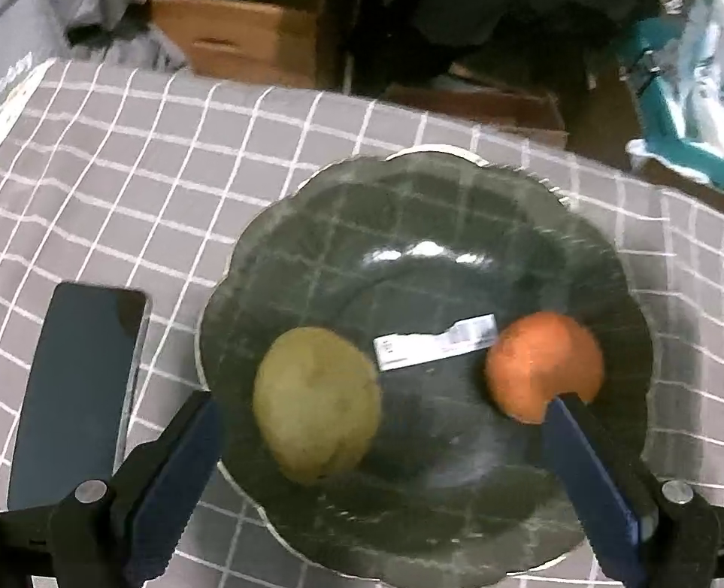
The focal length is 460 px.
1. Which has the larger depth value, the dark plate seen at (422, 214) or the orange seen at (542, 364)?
The dark plate.
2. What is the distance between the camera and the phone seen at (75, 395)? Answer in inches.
9.2 in.
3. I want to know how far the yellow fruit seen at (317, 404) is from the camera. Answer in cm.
19.9 cm.
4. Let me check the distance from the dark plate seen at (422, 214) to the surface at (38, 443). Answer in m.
0.288 m.
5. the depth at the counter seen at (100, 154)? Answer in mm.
306 mm.
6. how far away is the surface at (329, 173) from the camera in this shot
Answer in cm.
26.9 cm.
